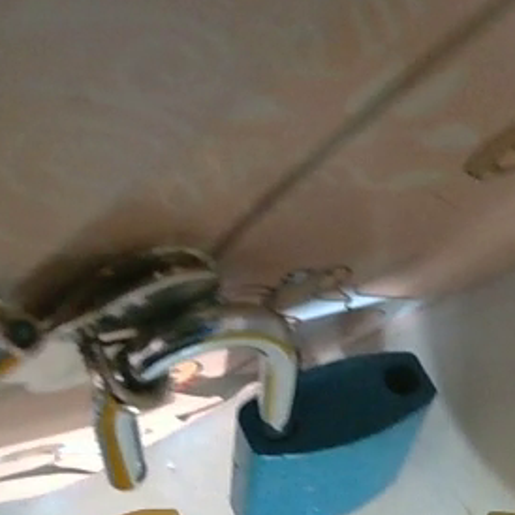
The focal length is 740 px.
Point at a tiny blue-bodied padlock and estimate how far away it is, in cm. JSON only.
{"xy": [301, 476], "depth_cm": 9.2}
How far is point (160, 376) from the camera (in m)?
0.068
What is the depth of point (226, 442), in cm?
13.5
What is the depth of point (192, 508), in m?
0.140
